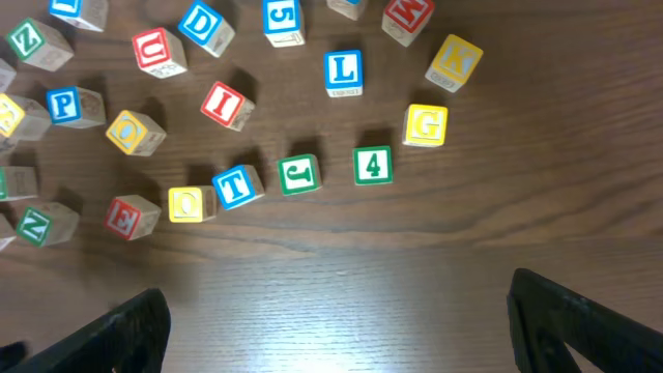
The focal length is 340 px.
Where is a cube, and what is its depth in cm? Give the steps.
Position in the image: (157, 46)
Endpoints: (136, 60), (182, 46)
Size in the image = sqrt((182 - 136)**2 + (60 - 46)**2) = 48 px
Real size ~ 4.1 cm
Depth = focal length * real size / size in the image = 340 * 4.1 / 48 = 29.0 cm
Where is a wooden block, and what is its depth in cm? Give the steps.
Position in the image: (137, 135)
Endpoints: (122, 150), (149, 117)
Size in the image = sqrt((149 - 122)**2 + (150 - 117)**2) = 43 px
Real size ~ 3.8 cm
Depth = focal length * real size / size in the image = 340 * 3.8 / 43 = 30.0 cm
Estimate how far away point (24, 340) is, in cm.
34.3
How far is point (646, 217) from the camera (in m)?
0.282
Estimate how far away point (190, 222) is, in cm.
32.1
